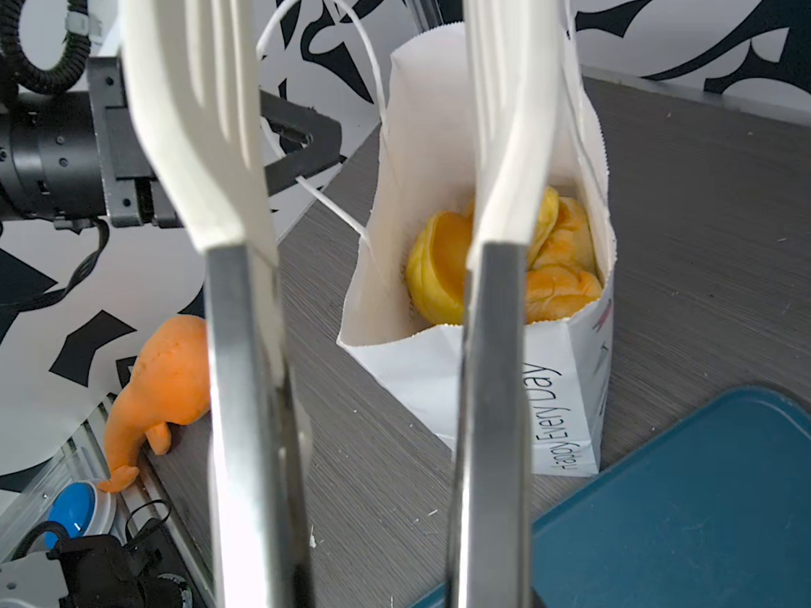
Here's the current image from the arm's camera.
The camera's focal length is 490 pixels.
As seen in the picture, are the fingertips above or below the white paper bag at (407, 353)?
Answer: below
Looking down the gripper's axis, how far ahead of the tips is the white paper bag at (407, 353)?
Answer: 14.5cm
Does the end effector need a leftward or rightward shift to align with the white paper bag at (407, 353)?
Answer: right
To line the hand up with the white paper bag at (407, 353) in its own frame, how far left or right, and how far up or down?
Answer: right 1.5cm, then down 5.0cm
